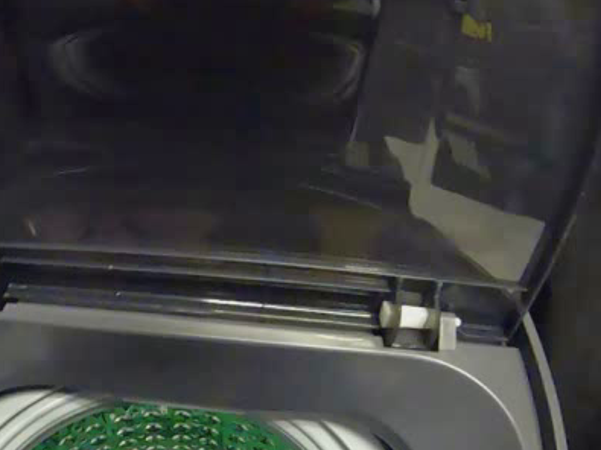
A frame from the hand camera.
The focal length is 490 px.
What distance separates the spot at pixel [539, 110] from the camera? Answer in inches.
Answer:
I'd say 8.9 in.
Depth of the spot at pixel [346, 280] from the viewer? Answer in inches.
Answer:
Maybe 11.2 in.
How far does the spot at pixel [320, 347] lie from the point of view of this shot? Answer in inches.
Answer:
10.3 in or so.
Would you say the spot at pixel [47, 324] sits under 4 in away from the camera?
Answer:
No
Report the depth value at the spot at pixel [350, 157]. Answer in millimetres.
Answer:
Looks like 241 mm.
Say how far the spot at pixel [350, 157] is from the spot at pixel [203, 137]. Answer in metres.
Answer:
Just about 0.072 m.
